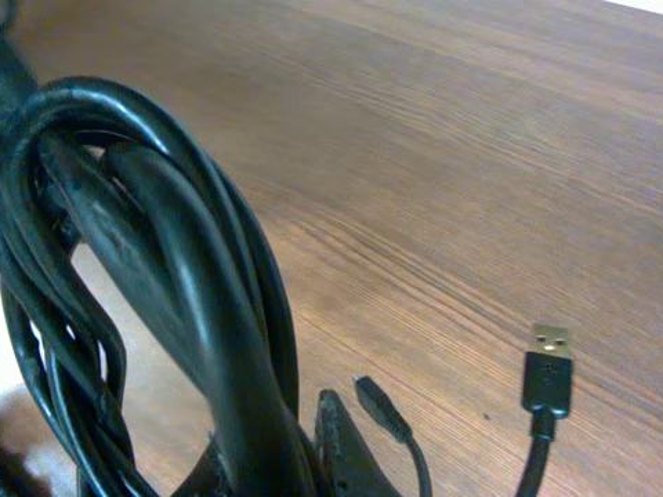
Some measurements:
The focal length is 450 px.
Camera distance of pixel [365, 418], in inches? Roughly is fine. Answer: 15 inches
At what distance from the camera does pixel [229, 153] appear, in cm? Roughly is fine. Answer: 49 centimeters
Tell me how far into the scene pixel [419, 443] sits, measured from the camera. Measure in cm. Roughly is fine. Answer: 36 centimeters
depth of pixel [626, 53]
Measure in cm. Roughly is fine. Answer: 50 centimeters
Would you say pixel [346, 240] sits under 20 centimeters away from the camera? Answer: nope
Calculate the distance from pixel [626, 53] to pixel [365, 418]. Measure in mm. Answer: 467 millimeters
